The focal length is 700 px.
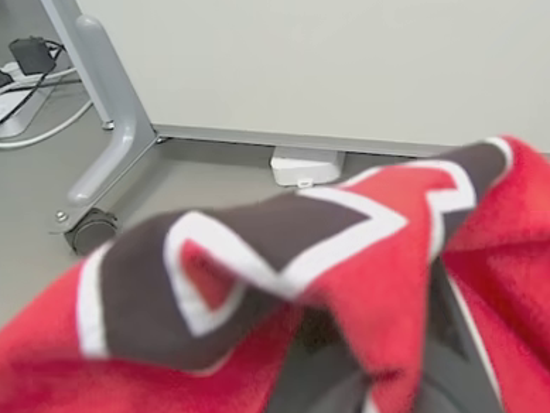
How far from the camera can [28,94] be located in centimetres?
131.8

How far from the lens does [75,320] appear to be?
0.077 m

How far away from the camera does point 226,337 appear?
0.256 feet

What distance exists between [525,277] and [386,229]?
28 mm

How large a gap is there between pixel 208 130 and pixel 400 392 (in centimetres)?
90.6

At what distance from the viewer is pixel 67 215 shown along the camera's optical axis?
36.21 inches

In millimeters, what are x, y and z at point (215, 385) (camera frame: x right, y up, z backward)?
(-7, -21, -81)

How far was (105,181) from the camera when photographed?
0.955 metres

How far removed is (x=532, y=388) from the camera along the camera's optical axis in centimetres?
8.9

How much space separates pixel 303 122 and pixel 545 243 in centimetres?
79.0

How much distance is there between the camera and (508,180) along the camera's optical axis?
0.286 ft

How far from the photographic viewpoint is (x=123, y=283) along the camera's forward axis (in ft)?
0.248

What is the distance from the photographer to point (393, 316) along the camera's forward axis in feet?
0.225

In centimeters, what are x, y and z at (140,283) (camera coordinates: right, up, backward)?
(-1.4, -0.8, -7.5)

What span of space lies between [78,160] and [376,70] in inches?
22.51

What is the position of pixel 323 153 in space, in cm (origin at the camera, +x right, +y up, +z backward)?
(6.4, 6.9, -91.8)
